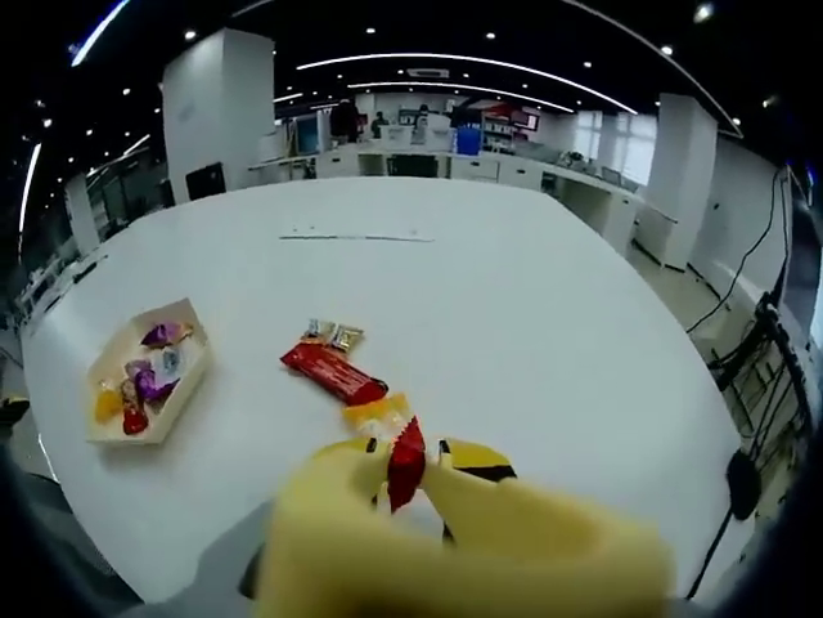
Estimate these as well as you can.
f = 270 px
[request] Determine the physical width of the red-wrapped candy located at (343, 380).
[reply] Maybe 1.1 in.
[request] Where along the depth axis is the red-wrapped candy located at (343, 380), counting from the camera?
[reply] Somewhere near 8.2 in.
